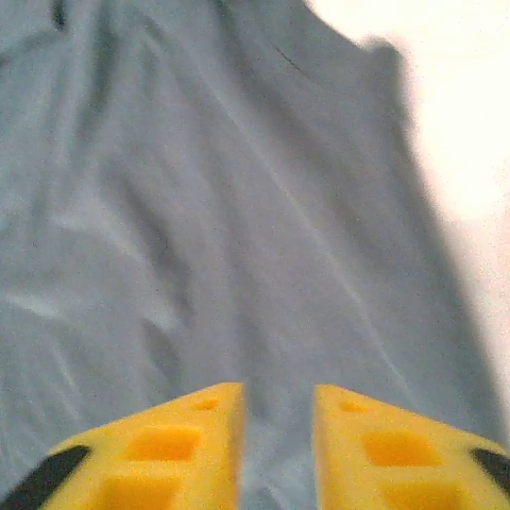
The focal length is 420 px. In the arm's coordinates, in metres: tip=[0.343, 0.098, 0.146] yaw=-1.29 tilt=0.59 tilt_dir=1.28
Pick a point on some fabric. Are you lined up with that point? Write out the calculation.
Fabric: pixel (182, 207)
Spot straight below the gripper: (409, 284)
Offset right in the picture ≈ -0.146 m
Offset up in the picture ≈ 0.034 m
Picture right, in the arm's axes = (cos(yaw), sin(yaw)) = (cos(-1.29), sin(-1.29)) = (0.277, -0.961)
Picture up, in the arm's axes = (-sin(yaw), cos(yaw)) = (0.961, 0.277)
Move = offset right × picture right + offset up × picture up = -0.146 × (0.277, -0.961) + 0.034 × (0.961, 0.277) = (-0.008, 0.150) m
Target = tip + move = (0.343, 0.098) + (-0.008, 0.150) = (0.335, 0.248) m
Length of the move = √((-0.008)² + 0.150²) = 0.150 m
Lined up (within 0.02 m)? 0.150 ≥ 0.02, so no
